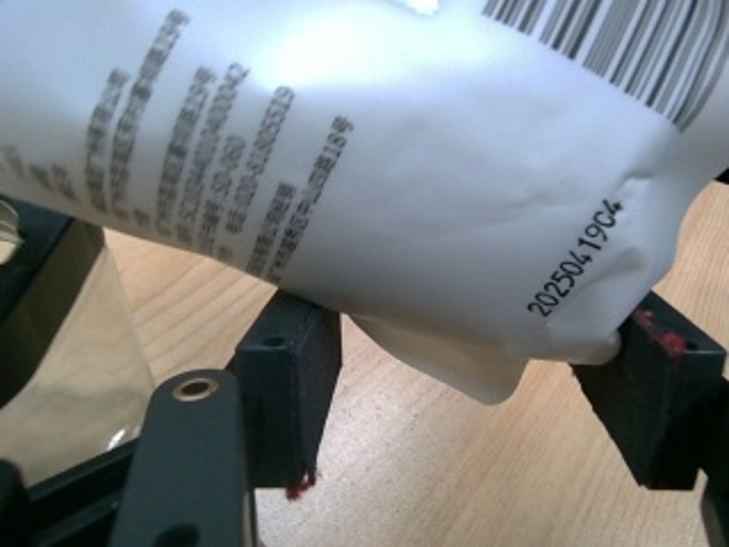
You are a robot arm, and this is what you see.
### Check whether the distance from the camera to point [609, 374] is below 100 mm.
yes

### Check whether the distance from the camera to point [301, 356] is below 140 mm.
yes

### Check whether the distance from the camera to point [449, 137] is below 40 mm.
no

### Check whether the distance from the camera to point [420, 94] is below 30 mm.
no

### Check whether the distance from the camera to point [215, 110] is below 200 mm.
yes

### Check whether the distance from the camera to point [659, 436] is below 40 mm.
no

